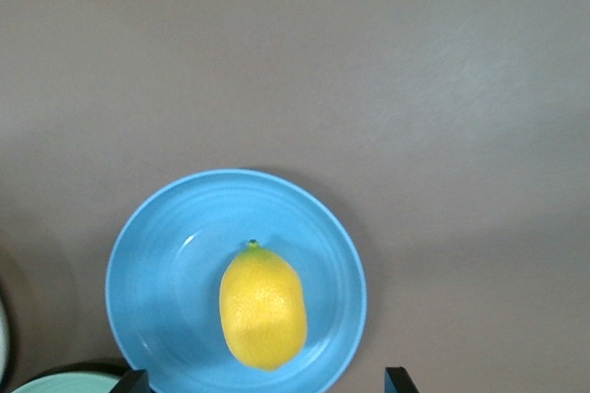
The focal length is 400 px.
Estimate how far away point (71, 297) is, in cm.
33.1
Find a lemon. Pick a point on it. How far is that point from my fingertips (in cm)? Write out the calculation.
Where the fingertips would meet: pixel (268, 374), depth ~ 16.4 cm
Lemon: pixel (263, 307), depth ~ 25.4 cm
Forward = object depth - fingertip depth = 25.4 - 16.4 = 9.0 cm
Right of the fingertips ~ -0.9 cm
Down from the fingertips ~ -0.9 cm
Total distance = sqrt(forward**2 + right**2 + down**2) = sqrt(9.0**2 + (-0.9)**2 + (-0.9)**2) = 9.1 cm
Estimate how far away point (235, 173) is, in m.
0.284
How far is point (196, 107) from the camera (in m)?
0.302
